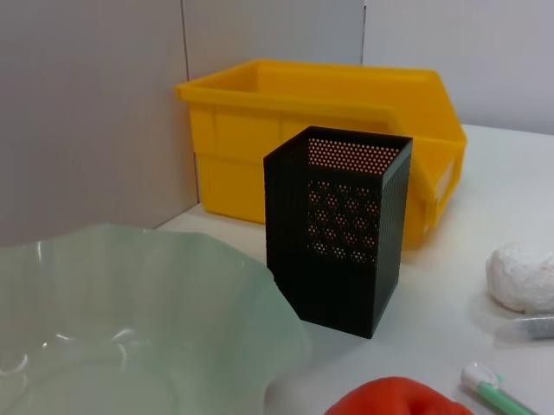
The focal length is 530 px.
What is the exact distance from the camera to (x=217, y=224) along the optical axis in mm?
468

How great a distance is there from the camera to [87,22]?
358mm

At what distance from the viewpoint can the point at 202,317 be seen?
0.310 metres

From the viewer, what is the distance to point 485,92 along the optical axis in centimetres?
72.8

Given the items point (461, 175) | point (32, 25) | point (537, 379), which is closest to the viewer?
point (537, 379)

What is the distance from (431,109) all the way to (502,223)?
0.117 meters

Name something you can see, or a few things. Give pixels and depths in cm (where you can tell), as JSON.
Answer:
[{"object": "holder", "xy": [342, 230], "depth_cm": 30.1}, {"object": "paper ball", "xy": [522, 276], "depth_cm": 32.6}, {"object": "plate", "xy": [129, 303], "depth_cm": 33.1}, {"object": "bin", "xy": [329, 96]}]

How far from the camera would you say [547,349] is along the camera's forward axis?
1.025ft

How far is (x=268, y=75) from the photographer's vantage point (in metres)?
0.525

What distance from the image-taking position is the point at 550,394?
281 mm

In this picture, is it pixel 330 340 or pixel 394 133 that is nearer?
pixel 330 340

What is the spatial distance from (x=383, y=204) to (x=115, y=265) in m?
0.169

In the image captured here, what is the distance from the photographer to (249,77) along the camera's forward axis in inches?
20.29

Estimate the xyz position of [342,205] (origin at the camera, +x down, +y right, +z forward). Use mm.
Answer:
(-2, 40, 294)

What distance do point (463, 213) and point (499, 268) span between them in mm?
146

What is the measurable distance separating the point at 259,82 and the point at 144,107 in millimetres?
149

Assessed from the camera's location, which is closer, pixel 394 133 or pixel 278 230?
pixel 278 230

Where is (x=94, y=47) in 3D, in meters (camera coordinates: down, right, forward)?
(-0.112, -0.122, 0.367)
